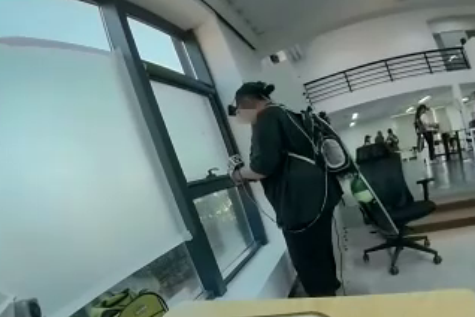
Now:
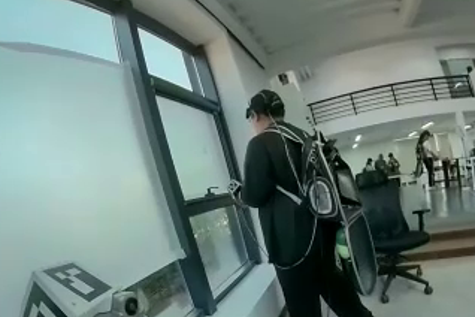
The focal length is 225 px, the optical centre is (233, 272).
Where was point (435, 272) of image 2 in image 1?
[442, 242]
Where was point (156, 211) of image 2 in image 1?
[158, 195]
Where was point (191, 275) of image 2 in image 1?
[199, 257]
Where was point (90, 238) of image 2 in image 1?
[95, 224]
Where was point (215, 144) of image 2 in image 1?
[213, 126]
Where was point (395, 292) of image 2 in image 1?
[404, 263]
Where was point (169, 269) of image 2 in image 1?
[176, 252]
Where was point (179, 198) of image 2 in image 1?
[182, 180]
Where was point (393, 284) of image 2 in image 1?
[402, 256]
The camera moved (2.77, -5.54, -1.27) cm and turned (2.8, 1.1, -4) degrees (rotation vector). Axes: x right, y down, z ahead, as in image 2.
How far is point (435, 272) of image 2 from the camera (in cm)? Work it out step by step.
Match in image 1: (442, 242)
Lens distortion: too large to triangulate
Estimated depth ≈ 165.9 cm
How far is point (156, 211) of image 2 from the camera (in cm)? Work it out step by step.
Match in image 1: (158, 195)
Lens distortion: small
With the camera's turn undone = (158, 195) rotated by (-2.8, -1.1, 4) degrees = (160, 202)
Shift in y = 202 - 211 = -9 px, too small to triangulate
Estimated depth ≈ 120.8 cm
